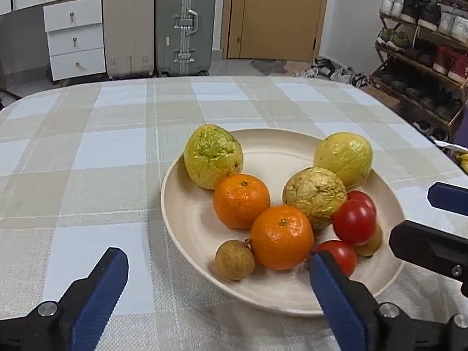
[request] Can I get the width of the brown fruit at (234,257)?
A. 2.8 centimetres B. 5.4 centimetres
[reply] A. 2.8 centimetres
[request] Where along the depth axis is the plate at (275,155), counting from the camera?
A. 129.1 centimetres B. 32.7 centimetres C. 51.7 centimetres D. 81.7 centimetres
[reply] B. 32.7 centimetres
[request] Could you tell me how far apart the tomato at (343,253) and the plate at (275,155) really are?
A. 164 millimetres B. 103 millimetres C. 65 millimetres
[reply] A. 164 millimetres
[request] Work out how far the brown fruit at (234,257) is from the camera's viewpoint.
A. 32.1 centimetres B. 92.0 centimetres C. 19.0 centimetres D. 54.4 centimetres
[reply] C. 19.0 centimetres
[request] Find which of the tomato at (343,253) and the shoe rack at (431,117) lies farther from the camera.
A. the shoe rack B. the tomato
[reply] A. the shoe rack
